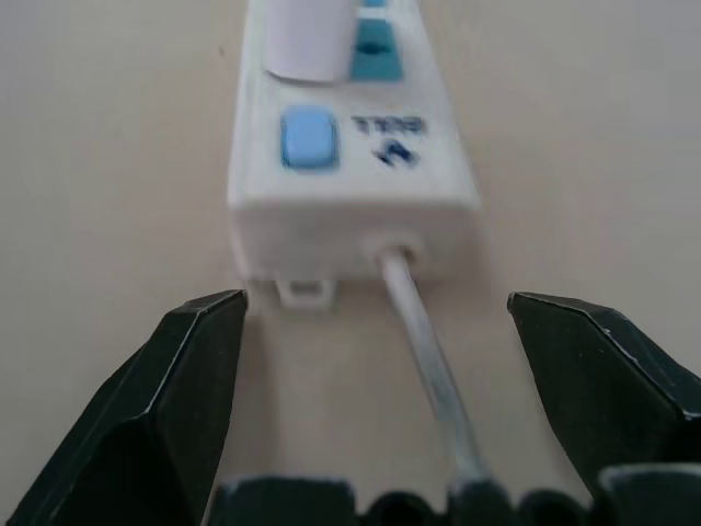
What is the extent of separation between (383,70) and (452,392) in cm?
8.8

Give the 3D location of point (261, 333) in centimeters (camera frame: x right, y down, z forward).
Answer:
(-2.1, 1.8, 11.1)

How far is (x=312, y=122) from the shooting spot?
4.06 inches

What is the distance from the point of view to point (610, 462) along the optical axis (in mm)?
67

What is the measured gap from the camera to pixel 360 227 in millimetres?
100

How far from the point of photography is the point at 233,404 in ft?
0.330

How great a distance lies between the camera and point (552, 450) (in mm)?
91

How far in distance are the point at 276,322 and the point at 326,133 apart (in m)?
0.049

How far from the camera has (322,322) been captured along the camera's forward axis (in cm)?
11.4

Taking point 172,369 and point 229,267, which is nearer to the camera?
point 172,369

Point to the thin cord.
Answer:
(422, 336)

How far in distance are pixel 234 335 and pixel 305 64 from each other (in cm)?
7.0

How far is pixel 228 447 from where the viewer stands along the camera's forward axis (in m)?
0.096

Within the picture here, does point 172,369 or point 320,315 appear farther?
point 320,315

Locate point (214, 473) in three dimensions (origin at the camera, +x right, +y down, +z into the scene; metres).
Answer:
(-0.022, 0.036, 0.074)

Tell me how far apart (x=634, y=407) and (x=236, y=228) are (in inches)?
3.25

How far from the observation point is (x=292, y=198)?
9.4cm
